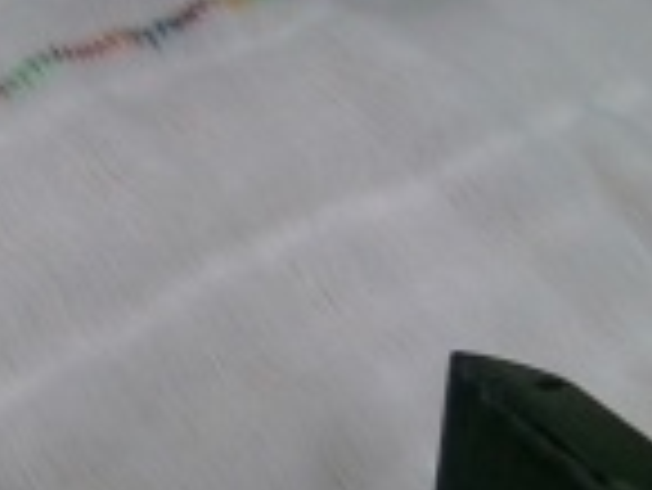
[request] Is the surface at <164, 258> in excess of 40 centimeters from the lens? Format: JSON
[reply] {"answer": false}
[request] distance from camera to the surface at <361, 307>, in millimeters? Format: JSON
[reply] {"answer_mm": 185}
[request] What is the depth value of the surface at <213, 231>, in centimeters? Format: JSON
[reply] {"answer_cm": 19}
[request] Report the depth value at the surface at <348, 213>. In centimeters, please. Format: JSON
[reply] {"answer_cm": 20}
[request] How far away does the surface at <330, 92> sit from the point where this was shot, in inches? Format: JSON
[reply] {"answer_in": 8}
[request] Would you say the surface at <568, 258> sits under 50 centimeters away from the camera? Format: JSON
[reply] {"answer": true}
